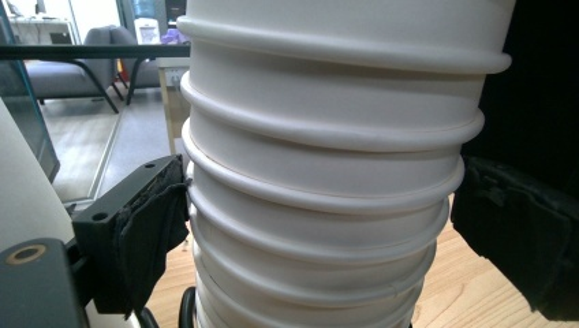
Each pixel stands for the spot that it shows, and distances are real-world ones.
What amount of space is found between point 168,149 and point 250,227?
7.422ft

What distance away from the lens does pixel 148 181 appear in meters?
0.08

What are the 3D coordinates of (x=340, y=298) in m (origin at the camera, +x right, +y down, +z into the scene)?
(0.011, 0.029, 0.064)

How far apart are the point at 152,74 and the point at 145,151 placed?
1.22 metres

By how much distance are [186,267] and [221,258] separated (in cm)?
28.3

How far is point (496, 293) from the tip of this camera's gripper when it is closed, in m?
0.30

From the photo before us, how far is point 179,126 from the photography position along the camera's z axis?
1462mm

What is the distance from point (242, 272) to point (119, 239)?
0.03m

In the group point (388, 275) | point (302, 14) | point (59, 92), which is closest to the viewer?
point (302, 14)

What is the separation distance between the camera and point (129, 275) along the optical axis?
0.07 metres

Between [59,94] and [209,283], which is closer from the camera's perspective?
[209,283]

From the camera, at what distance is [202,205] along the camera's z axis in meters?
0.07

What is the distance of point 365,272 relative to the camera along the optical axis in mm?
64

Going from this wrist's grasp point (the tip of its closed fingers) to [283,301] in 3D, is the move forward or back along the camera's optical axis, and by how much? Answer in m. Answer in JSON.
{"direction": "back", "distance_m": 0.046}

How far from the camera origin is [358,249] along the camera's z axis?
0.06 m

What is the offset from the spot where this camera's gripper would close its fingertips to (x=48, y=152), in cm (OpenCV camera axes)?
(-134.2, -7.2, 151.4)

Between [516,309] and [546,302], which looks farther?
[516,309]

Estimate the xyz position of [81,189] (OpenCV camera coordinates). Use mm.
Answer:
(-1161, 141, 1643)

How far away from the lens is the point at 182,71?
53.43 inches

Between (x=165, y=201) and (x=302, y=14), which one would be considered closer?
(x=302, y=14)

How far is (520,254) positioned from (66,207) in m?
1.86

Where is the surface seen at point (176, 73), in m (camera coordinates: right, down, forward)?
(-0.514, -0.416, 1.352)

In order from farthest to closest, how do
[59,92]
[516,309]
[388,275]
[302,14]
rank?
1. [59,92]
2. [516,309]
3. [388,275]
4. [302,14]

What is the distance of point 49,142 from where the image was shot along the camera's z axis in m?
1.64

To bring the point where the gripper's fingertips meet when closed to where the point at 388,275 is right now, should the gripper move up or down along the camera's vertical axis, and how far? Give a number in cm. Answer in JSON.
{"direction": "down", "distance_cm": 1.8}

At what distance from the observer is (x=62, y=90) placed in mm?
2557
